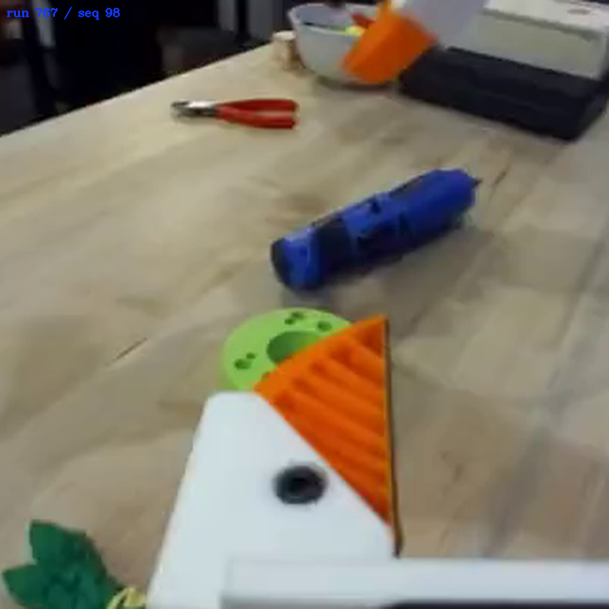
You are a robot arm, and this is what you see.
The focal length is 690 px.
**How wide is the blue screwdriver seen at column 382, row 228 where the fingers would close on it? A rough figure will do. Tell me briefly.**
I'd say 5 centimetres.

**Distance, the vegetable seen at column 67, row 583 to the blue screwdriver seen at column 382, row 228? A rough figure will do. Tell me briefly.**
They're about 32 centimetres apart.

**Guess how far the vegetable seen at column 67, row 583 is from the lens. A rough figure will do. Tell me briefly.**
That's 28 centimetres.

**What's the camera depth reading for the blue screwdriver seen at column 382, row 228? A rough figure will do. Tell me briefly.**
I'd estimate 52 centimetres.

